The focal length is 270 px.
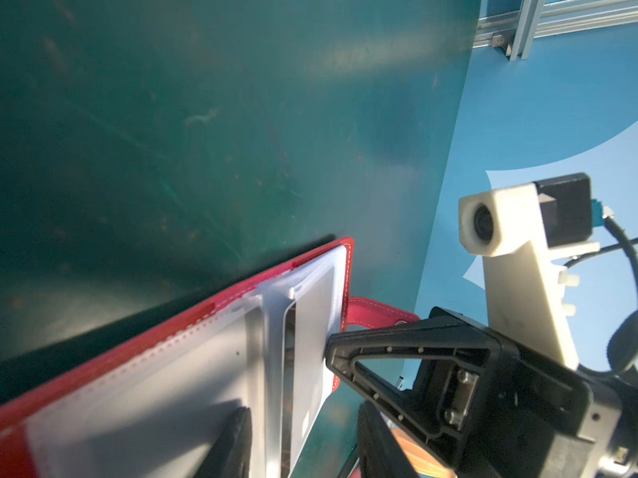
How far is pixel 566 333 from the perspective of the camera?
122 mm

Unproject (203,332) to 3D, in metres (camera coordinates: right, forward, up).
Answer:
(-0.034, 0.076, -0.026)

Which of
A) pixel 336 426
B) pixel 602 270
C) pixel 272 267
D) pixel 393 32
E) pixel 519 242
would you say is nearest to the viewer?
pixel 272 267

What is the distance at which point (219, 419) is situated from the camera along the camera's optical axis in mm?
88

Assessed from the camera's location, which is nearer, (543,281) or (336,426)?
(543,281)

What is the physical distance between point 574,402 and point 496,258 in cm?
6.2

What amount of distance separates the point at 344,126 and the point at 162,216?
98 millimetres

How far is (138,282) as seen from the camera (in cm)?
5.9

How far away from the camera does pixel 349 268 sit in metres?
0.17

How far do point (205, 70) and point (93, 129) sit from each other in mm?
29

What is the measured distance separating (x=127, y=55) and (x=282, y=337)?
0.327 ft

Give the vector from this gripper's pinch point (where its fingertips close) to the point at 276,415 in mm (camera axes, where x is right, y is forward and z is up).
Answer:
(-14, 25, -21)

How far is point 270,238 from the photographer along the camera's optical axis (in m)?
0.10

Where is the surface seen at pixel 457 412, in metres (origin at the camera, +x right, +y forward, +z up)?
(0.066, 0.130, -0.079)

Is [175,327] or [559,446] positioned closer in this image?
[175,327]

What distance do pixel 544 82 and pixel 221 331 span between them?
0.68 m

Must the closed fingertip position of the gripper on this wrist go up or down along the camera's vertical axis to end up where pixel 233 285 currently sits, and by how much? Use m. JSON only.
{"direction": "up", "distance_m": 0.040}

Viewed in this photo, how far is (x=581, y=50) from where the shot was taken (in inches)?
19.70

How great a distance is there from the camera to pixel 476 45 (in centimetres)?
55.0

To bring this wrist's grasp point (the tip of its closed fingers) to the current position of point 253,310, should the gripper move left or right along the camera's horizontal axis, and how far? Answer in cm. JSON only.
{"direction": "left", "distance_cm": 1.8}

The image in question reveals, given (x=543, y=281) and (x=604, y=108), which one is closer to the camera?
(x=543, y=281)

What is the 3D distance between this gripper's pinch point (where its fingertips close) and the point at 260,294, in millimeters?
39

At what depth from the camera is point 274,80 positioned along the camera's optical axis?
0.281ft

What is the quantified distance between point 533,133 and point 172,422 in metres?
0.66

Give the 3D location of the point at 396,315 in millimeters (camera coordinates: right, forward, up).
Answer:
(49, 172, -46)

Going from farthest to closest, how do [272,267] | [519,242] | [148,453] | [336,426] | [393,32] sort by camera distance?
[336,426]
[393,32]
[519,242]
[272,267]
[148,453]

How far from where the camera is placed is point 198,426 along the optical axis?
0.08 metres
